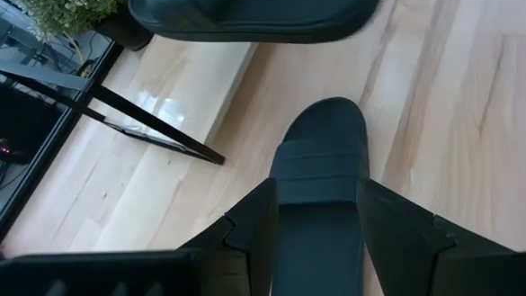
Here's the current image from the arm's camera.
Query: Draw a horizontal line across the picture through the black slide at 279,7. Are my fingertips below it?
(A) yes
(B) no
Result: A
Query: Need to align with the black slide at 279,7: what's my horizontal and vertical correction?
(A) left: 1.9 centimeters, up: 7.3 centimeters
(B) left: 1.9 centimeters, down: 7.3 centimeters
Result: A
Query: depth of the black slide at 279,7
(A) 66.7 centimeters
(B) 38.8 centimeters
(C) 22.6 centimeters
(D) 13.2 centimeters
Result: C
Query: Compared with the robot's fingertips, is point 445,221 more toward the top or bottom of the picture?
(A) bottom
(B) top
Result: A
